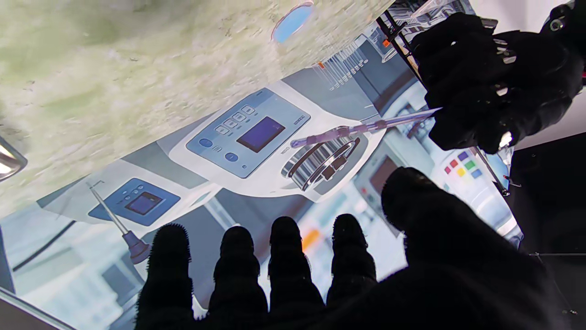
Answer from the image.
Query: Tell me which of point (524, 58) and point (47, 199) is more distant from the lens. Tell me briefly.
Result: point (47, 199)
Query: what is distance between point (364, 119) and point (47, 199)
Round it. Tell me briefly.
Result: roughly 0.90 m
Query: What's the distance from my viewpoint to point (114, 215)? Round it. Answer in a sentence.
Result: Its depth is about 0.48 m.
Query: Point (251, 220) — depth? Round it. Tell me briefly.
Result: Around 0.60 m.
